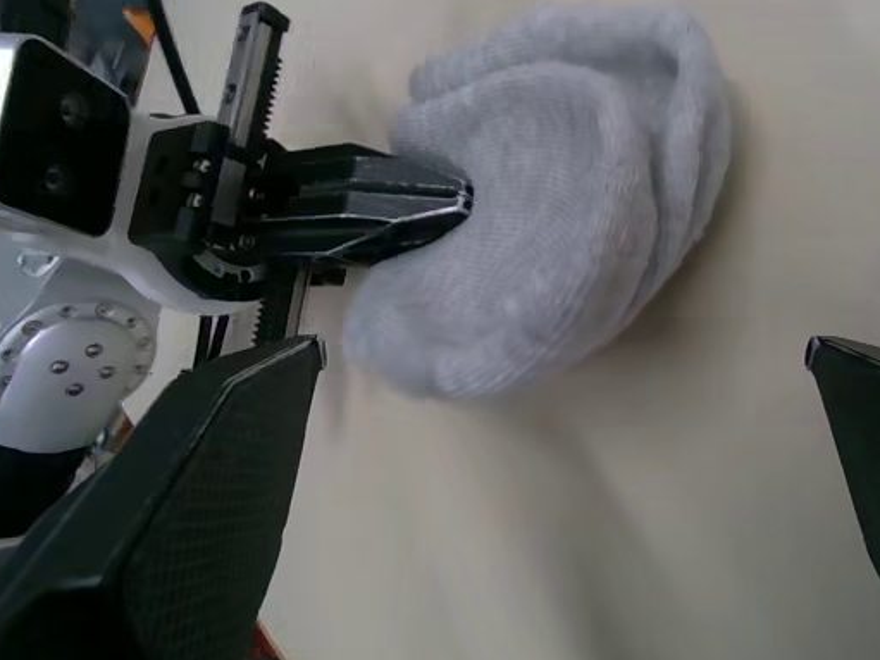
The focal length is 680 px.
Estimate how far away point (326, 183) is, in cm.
19.3
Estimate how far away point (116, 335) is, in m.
0.256
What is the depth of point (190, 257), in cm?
19.9
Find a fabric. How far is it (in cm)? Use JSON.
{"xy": [582, 118], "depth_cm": 12.9}
